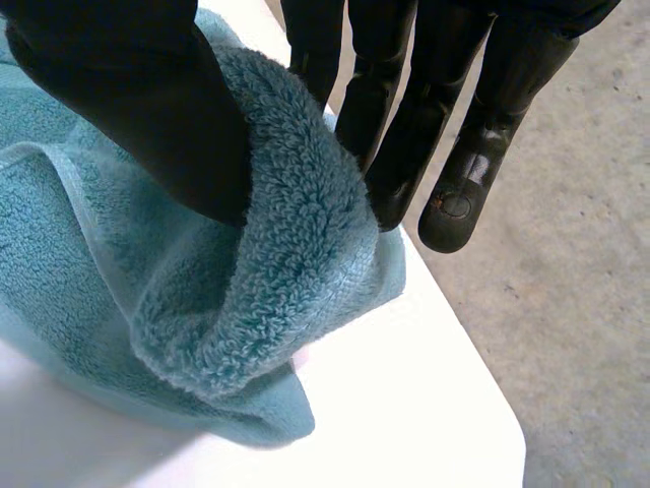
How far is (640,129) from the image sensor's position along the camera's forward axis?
1.884ft

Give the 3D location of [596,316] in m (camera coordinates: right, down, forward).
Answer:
(0.434, 0.120, 0.626)

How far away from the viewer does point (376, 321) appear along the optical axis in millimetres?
525

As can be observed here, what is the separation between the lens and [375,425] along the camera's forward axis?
0.431m

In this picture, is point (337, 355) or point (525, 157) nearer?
point (337, 355)

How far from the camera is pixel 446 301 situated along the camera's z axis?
28.54 inches

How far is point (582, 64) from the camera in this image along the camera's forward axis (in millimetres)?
601

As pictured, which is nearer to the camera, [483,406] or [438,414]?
[438,414]

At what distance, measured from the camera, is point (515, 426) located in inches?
26.56

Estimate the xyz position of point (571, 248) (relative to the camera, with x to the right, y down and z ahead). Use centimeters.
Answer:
(39.8, 1.2, 63.3)

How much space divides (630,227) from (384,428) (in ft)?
1.570

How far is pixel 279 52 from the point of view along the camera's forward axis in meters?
0.778

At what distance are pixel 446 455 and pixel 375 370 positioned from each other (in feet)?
0.478

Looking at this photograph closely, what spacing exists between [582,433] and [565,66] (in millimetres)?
590

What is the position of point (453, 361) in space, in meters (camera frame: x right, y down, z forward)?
(0.206, 0.188, 0.623)

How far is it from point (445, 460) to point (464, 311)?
301mm

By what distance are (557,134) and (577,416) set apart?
460mm

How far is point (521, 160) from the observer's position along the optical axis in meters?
0.656

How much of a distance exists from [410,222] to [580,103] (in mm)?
325

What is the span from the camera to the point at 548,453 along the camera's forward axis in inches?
26.80
